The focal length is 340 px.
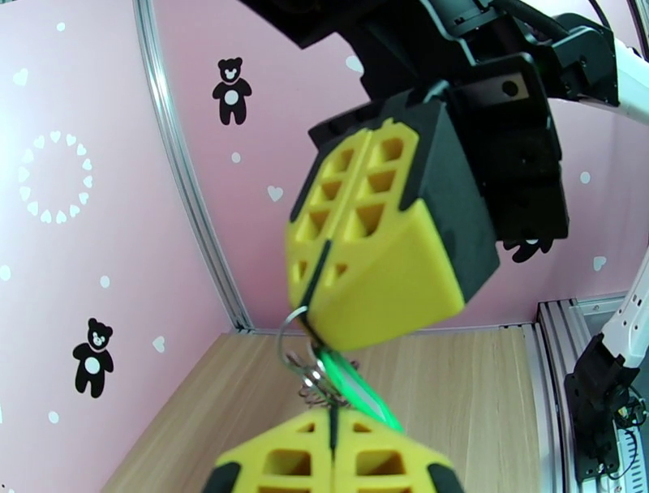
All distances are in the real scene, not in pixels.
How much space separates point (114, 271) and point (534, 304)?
857mm

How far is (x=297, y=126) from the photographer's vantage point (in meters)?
0.626

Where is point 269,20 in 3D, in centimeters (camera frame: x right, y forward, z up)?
(-2.2, 9.3, 8.0)

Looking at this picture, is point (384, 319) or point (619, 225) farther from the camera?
point (619, 225)

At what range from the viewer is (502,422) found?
15.74 inches

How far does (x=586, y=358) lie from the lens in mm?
305

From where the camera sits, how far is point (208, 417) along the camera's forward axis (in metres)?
0.557

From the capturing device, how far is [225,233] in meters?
0.792

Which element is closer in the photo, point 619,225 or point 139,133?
point 619,225

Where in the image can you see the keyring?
(314, 384)

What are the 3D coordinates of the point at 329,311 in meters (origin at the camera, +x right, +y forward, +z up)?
(-0.001, 0.080, -0.013)

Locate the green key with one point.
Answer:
[361, 397]

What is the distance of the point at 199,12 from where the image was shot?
1.846 ft

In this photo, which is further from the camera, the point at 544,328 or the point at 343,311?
the point at 544,328

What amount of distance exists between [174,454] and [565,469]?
624 millimetres

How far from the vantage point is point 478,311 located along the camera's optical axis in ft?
2.184

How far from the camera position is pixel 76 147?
47.9cm

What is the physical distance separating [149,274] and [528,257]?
0.776 m

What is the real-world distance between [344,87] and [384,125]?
533 millimetres
